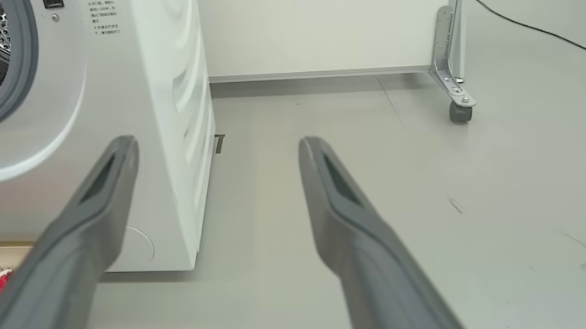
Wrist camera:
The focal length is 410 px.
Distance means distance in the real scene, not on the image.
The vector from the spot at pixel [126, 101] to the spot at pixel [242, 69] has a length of 66 cm.
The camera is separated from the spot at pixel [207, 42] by 103 cm.
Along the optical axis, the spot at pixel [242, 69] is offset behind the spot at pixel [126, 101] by 63 cm.
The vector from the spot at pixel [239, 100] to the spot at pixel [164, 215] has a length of 67 cm.
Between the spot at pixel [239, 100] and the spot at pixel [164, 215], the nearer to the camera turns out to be the spot at pixel [164, 215].
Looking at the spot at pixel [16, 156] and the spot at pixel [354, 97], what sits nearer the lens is the spot at pixel [16, 156].
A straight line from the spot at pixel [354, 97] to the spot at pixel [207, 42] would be 43 cm long.
